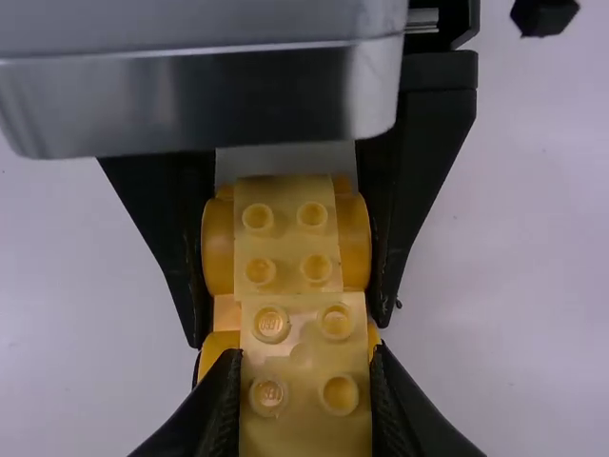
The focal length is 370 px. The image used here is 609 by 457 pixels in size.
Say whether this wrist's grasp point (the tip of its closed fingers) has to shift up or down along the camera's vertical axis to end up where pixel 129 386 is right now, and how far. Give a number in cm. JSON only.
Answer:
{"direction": "down", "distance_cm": 2.0}

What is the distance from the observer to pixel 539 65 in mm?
184

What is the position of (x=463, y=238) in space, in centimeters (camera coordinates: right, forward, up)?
(6.5, 15.3, -0.2)

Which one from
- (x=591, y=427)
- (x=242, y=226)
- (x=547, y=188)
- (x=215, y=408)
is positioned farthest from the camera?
(x=547, y=188)

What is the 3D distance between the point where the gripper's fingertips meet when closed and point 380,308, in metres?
0.039

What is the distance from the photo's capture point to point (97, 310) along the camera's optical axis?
0.143 metres

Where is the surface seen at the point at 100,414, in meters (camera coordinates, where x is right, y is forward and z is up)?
(-0.072, 0.130, -0.064)

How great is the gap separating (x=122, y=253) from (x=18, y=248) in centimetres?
4.3

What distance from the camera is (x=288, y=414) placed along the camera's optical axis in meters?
0.085

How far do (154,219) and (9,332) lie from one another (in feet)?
0.298

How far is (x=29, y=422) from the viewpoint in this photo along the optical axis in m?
0.129

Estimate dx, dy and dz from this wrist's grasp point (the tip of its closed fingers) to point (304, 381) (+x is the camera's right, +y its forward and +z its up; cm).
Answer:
(-0.1, -0.7, 0.0)

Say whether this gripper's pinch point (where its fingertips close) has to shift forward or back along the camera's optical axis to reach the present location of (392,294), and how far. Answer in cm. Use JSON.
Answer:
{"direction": "forward", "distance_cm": 2.6}

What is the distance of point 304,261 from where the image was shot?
10.3 cm

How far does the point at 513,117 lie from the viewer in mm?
174

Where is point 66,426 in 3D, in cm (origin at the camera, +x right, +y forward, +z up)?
(-8.4, 12.9, -6.7)

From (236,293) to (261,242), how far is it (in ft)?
0.053

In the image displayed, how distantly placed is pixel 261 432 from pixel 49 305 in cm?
10.9

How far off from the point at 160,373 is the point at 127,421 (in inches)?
0.72

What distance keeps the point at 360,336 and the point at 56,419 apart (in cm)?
11.4

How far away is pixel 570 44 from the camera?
0.189 meters

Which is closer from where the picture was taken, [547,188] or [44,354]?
[44,354]

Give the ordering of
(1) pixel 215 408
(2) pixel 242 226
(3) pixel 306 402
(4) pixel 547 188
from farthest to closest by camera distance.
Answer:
(4) pixel 547 188, (2) pixel 242 226, (3) pixel 306 402, (1) pixel 215 408

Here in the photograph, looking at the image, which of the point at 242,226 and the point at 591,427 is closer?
the point at 242,226

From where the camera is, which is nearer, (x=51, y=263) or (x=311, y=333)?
(x=311, y=333)

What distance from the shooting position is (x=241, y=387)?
87 mm

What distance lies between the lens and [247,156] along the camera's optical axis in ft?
0.546
